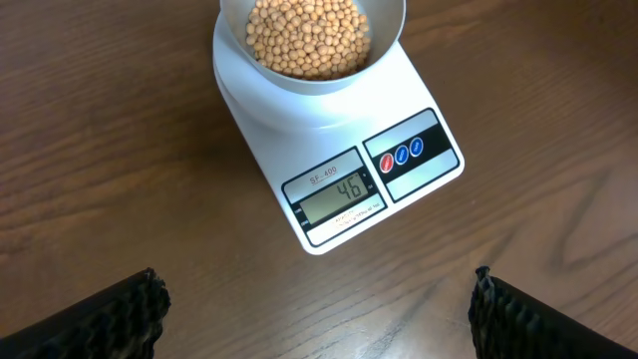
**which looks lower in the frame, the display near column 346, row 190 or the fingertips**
the fingertips

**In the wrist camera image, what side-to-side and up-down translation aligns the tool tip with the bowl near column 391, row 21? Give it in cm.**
4.8 right, 7.3 up

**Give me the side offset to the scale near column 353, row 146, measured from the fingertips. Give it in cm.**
2.5 right

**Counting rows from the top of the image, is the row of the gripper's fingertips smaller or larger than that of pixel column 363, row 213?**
larger

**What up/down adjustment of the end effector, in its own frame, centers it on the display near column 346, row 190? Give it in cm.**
4.7 down

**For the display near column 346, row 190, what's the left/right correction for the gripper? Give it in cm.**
2.0 right

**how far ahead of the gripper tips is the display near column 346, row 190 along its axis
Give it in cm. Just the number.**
15.4

